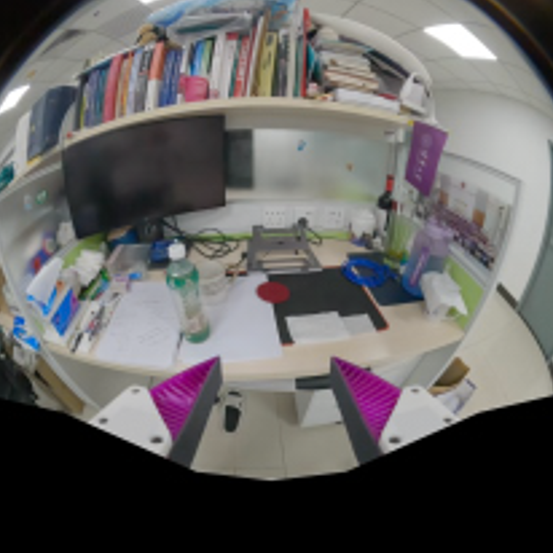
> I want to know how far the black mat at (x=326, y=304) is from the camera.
58.8 cm or so.
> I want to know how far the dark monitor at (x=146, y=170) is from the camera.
57.8 cm or so.
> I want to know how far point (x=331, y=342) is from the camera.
48.6 cm or so.
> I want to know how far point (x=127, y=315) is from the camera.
51.5 cm or so.
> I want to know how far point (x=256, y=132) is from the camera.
68.9 cm or so.
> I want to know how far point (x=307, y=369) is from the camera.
43.5 cm or so.
